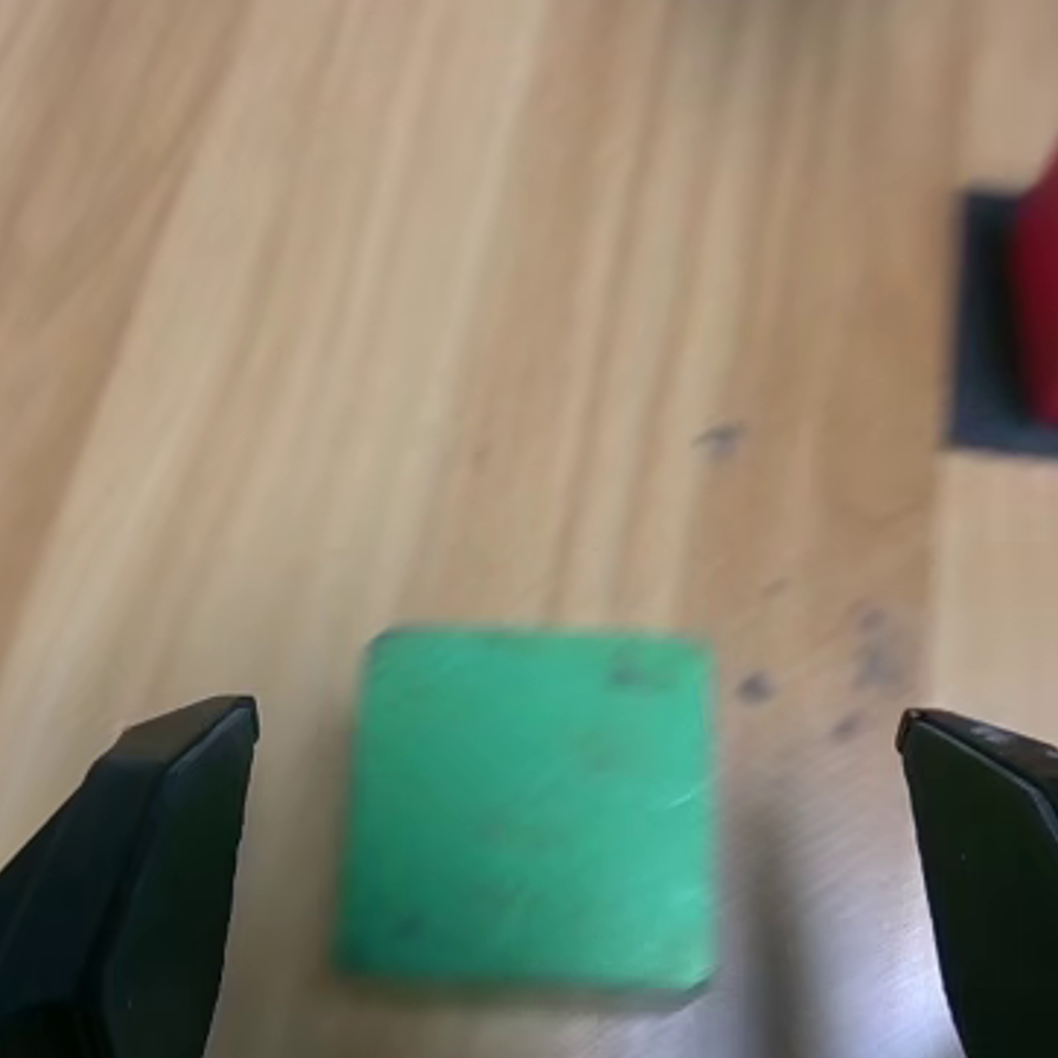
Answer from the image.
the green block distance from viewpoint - 4.8 in.
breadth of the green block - 1.5 in.
